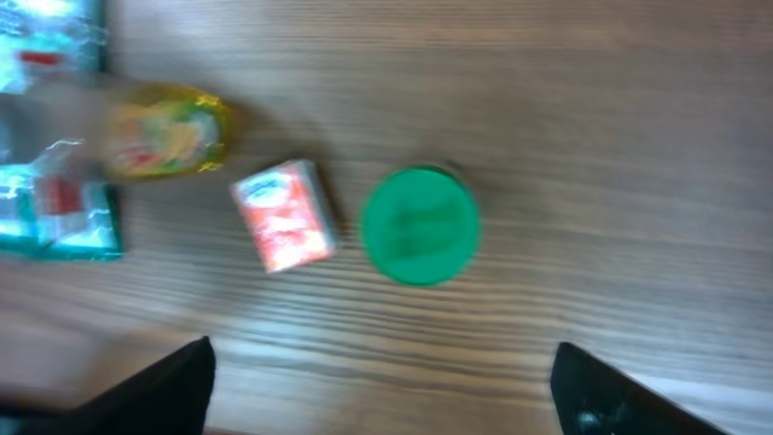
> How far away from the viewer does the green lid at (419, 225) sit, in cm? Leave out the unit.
21.1
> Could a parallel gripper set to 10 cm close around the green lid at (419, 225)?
Yes.
